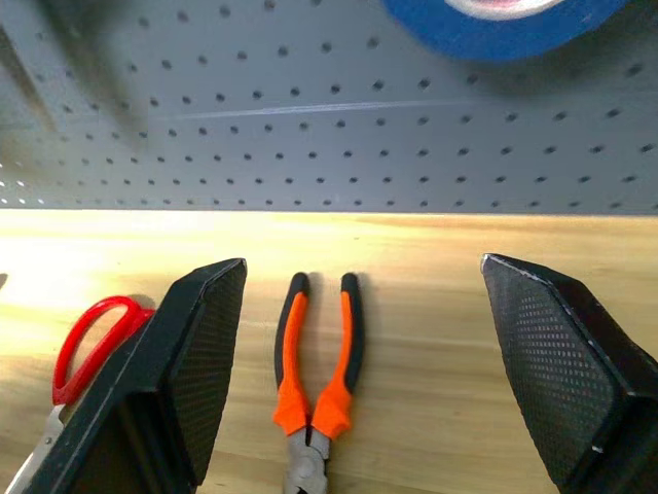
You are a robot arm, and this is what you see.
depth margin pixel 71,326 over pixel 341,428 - 120 mm.
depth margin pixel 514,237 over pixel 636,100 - 53 mm.
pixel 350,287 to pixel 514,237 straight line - 121 mm.
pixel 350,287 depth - 260 mm.
